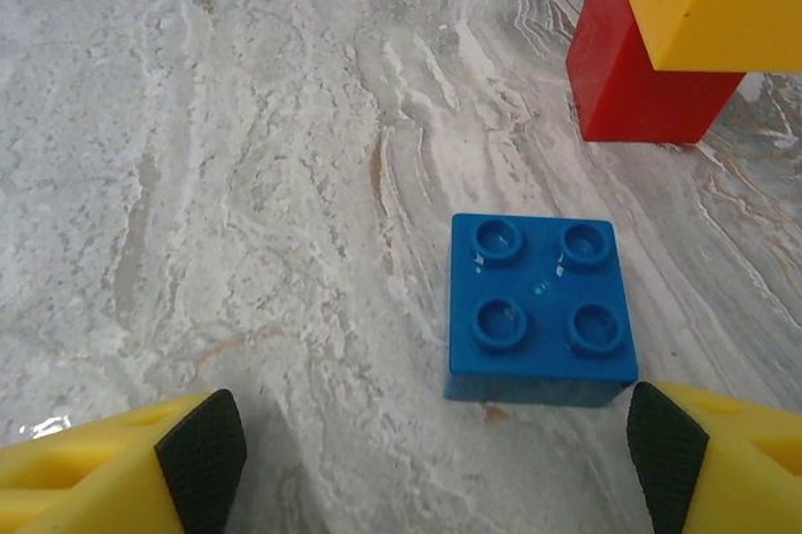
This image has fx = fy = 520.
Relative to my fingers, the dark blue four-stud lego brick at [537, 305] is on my right.
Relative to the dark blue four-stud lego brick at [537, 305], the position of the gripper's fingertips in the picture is lower.
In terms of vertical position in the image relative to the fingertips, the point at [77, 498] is further down.
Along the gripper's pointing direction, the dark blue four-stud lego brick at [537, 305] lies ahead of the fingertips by 0.6 centimeters.
